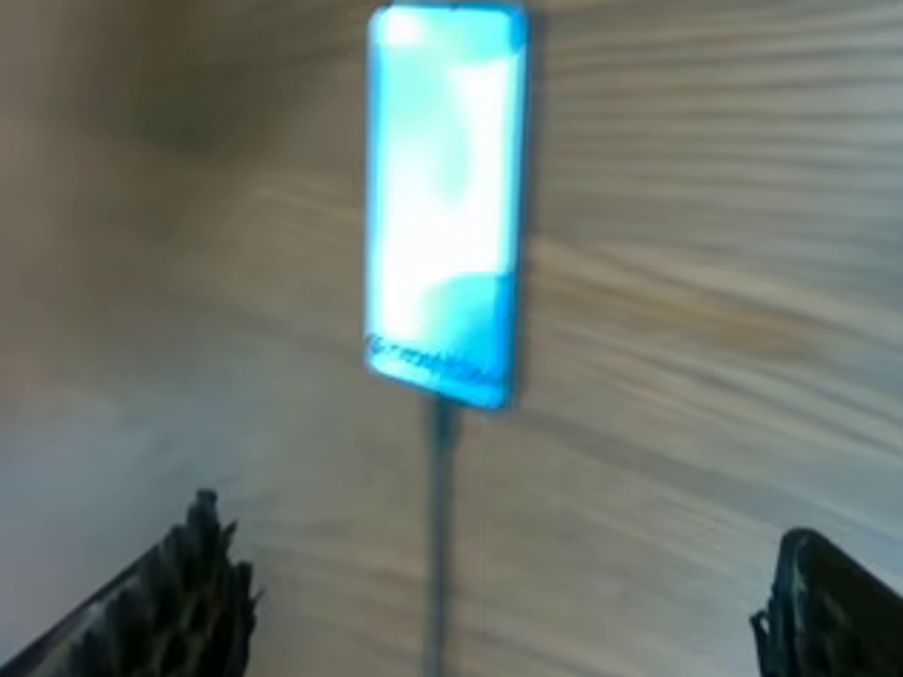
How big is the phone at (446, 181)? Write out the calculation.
True size ≈ 15.8 cm
Edge pixels: (443, 395), (449, 0)
Apparent size = √((449 - 443)² + (395 - 0)²) = 395 px
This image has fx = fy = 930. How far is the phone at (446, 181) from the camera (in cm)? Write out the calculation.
Distance from the camera = focal length × true size / apparent size = 930 × 15.8 / 395 = 37.2 cm
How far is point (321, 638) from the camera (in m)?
0.47
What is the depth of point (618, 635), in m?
0.36
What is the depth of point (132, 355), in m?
0.54
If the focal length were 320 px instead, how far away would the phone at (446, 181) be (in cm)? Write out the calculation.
Distance from the camera = focal length × true size / apparent size = 320 × 15.8 / 395 = 12.8 cm
